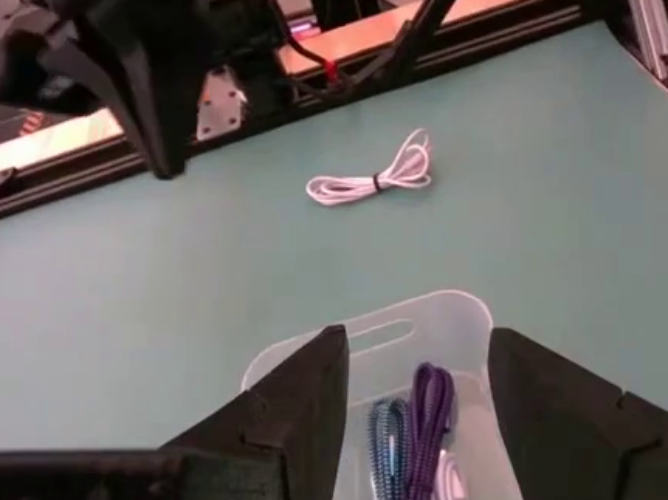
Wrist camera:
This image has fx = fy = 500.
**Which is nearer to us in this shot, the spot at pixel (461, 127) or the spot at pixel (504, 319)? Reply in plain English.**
In the comparison between the spot at pixel (461, 127) and the spot at pixel (504, 319), the closer to the camera is the spot at pixel (504, 319).

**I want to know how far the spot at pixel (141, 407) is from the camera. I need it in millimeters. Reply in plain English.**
The picture puts the spot at pixel (141, 407) at a depth of 402 millimeters.

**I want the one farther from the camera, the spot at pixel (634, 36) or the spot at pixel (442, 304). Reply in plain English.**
Comparing how far the spot at pixel (634, 36) and the spot at pixel (442, 304) are from the camera, the farther is the spot at pixel (634, 36).

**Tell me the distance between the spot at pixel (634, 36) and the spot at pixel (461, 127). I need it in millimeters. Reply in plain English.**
Straight-line distance, the spot at pixel (634, 36) to the spot at pixel (461, 127): 192 millimeters.

